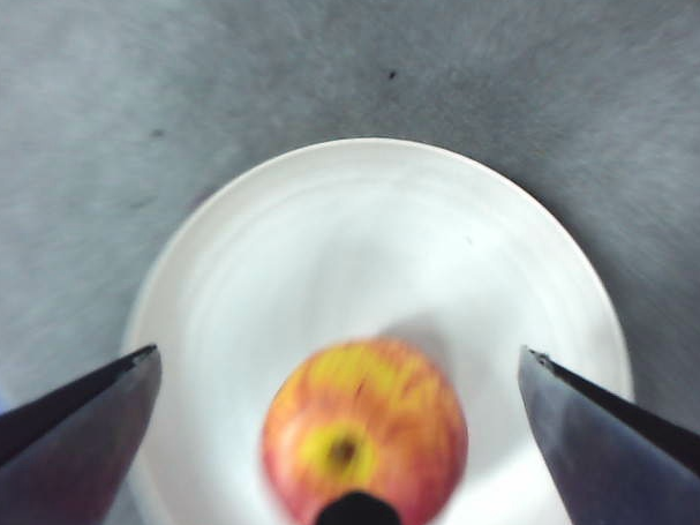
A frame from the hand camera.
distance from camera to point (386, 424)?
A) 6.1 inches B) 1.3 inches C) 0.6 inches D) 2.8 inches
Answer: A
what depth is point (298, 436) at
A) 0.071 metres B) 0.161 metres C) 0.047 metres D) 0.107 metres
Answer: B
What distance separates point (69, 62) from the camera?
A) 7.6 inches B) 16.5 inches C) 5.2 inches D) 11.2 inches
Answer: D
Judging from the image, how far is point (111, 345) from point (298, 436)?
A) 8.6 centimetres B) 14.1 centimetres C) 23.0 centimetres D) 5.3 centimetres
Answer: B
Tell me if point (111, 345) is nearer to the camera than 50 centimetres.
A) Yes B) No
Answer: A
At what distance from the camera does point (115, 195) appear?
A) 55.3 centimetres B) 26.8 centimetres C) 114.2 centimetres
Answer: B
